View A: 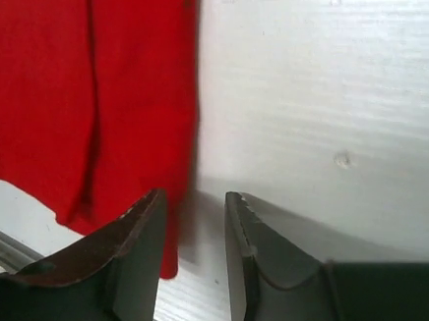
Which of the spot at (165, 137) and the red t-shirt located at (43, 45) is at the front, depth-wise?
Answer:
The spot at (165, 137).
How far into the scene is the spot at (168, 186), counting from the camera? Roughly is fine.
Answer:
7 inches.
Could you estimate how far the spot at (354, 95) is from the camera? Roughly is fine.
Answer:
5 inches.
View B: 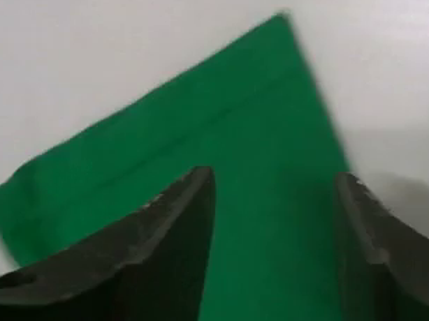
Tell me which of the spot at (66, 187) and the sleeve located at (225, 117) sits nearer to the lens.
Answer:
The sleeve located at (225, 117).
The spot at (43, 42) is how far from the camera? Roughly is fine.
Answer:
10 inches.
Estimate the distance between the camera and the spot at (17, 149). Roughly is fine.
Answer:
11 inches.
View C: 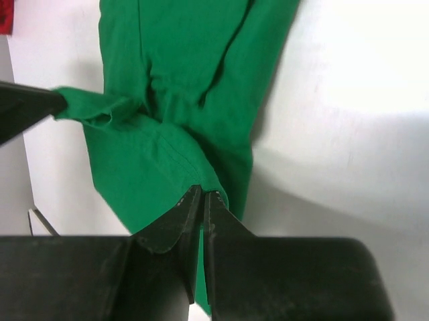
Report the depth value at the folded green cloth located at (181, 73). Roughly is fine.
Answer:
9 inches.
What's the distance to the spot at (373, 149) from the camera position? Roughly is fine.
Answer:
5 inches.
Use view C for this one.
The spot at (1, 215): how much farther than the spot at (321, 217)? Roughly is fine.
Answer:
21 inches.
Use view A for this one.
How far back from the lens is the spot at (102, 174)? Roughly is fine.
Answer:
8 inches.
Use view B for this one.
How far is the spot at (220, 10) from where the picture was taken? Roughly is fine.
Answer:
8 inches.
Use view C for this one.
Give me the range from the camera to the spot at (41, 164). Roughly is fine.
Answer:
24 inches.
